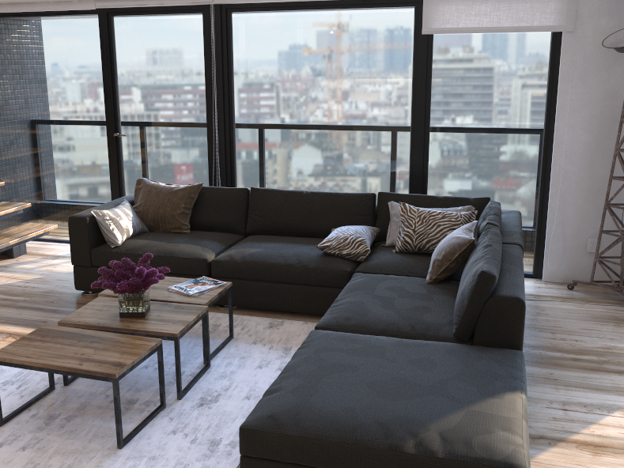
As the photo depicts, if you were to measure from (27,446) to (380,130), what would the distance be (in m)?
3.46

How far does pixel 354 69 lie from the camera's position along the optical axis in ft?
17.6

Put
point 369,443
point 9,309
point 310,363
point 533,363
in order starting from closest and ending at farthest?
point 369,443, point 310,363, point 533,363, point 9,309

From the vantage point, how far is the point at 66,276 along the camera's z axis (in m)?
5.41

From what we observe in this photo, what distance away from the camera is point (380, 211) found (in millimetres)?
4994

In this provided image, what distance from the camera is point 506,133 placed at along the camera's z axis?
5196 millimetres

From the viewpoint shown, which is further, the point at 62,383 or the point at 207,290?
the point at 207,290

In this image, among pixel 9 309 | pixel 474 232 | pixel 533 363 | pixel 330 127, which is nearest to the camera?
pixel 533 363

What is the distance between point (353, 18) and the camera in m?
5.29

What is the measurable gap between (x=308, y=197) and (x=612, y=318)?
86.0 inches

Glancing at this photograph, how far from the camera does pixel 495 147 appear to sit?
5238 millimetres

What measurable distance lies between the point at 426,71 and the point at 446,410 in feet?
10.7

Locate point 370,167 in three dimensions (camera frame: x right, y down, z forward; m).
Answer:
(0.46, -0.52, 5.52)

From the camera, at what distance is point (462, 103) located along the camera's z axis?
5227 millimetres

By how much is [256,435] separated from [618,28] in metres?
3.83

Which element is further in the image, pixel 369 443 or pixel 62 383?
pixel 62 383

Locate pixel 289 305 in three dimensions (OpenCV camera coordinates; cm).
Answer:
(-15, 46, 453)

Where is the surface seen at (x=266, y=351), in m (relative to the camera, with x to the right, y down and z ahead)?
(-0.26, 0.67, 3.99)

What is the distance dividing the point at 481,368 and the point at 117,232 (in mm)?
2901

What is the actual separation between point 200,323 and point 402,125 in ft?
7.20

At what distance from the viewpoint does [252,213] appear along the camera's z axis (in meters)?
5.22

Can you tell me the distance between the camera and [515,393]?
2754mm

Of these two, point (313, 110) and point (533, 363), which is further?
point (313, 110)
